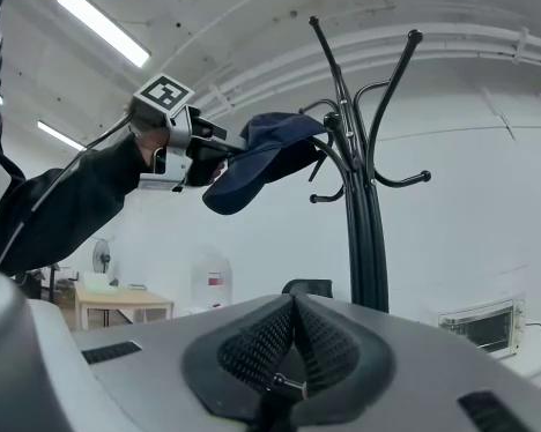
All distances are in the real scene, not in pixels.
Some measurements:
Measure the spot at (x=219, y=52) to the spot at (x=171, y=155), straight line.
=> 263 cm
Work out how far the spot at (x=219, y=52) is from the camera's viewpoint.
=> 176 cm
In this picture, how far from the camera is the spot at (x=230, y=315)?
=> 8 cm
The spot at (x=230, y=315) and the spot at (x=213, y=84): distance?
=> 196 cm
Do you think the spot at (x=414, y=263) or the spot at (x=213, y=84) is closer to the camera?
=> The spot at (x=414, y=263)
